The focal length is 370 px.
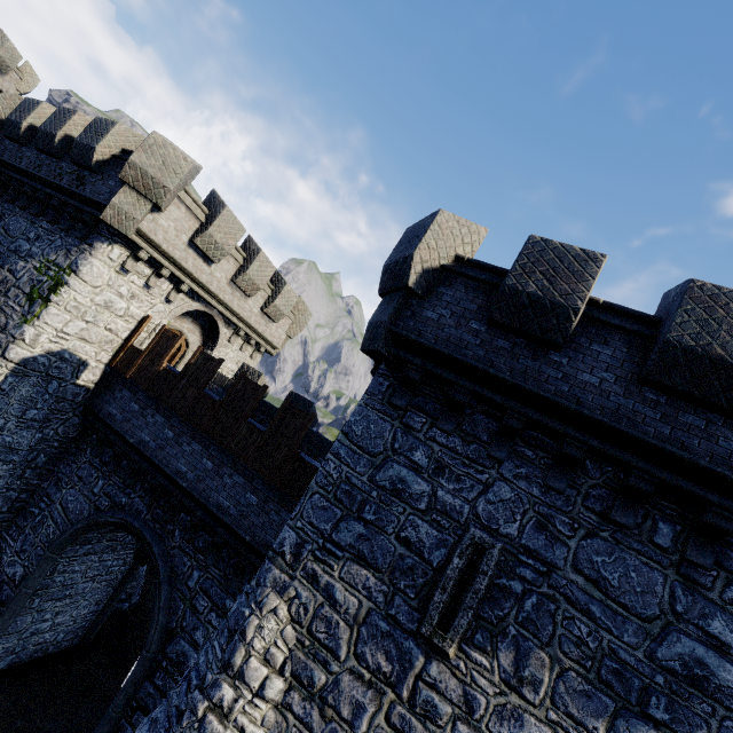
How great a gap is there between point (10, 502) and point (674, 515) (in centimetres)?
1818

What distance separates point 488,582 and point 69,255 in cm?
1466

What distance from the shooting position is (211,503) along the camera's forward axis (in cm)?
1053

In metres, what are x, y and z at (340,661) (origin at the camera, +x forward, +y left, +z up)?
(6.00, 0.42, -4.83)

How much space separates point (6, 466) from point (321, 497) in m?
11.4

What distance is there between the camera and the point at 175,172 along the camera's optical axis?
11.5 meters

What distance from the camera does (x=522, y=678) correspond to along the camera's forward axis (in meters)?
5.38

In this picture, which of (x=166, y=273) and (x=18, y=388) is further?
(x=166, y=273)

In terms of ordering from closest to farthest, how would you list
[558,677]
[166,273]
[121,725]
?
[558,677] → [121,725] → [166,273]

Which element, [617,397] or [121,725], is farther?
[121,725]

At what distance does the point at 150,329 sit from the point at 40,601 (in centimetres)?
975

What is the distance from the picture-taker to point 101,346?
12734 mm

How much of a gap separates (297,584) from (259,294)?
44.7 feet

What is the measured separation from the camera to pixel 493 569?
19.3 ft

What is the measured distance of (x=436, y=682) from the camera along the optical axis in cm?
561

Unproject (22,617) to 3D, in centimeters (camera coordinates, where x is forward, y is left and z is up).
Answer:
(1183, 1111, -811)

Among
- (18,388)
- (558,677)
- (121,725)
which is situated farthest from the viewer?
(18,388)

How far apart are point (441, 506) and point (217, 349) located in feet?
45.8

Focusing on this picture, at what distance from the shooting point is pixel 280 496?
33.2 ft

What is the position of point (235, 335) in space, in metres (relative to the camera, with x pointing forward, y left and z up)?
(17.69, 6.33, 1.52)

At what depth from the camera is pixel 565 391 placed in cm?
618

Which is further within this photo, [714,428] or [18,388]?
[18,388]

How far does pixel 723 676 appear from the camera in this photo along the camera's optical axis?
192 inches
